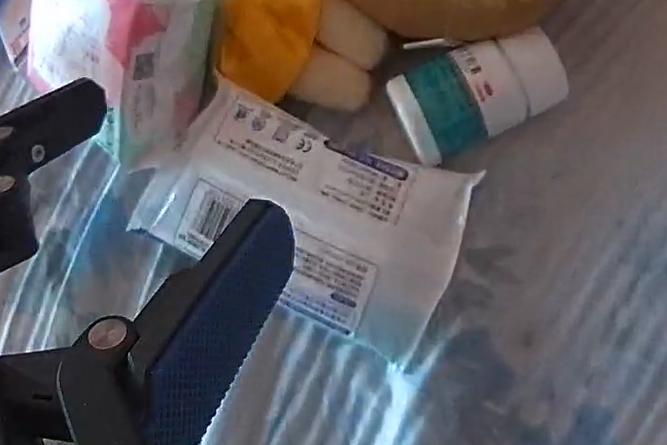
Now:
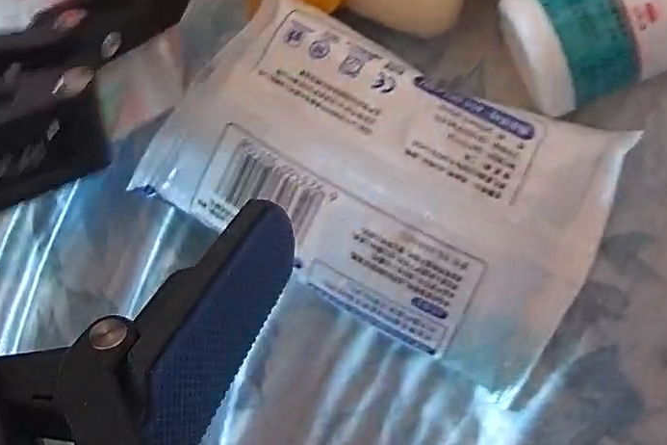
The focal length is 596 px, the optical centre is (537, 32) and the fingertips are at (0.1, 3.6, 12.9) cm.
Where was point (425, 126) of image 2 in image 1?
[332, 174]
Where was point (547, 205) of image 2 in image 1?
[420, 226]
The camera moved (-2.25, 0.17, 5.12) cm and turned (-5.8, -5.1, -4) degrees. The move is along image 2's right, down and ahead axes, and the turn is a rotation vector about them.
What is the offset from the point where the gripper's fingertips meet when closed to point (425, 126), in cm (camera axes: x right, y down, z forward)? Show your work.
Same point in image 1: (332, 174)
Lens distortion: too large to triangulate
Depth by eye ≈ 12.6 cm
Right of the camera = (x - centre x) * depth / focal length = (425 - 537) * 12.6 / 596 = -2.4 cm
Down from the camera = (y - centre y) * depth / focal length = (126 - 32) * 12.6 / 596 = 2.0 cm
From the fingertips = (right, down, depth) - fingertips = (-2.4, 2.0, 12.6) - (0.1, 3.6, 12.9) = (-2.5, -1.6, -0.3) cm
Is that point where the fingertips would close? maybe
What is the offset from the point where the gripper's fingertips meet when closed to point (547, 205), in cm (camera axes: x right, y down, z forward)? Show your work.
Same point in image 1: (420, 226)
Lens distortion: too large to triangulate
Depth by eye ≈ 12.5 cm
Right of the camera = (x - centre x) * depth / focal length = (547 - 537) * 12.5 / 596 = 0.2 cm
Down from the camera = (y - centre y) * depth / focal length = (205 - 32) * 12.5 / 596 = 3.6 cm
From the fingertips = (right, down, depth) - fingertips = (0.2, 3.6, 12.5) - (0.1, 3.6, 12.9) = (0.1, 0.0, -0.4) cm
Is that point where the fingertips would close? yes
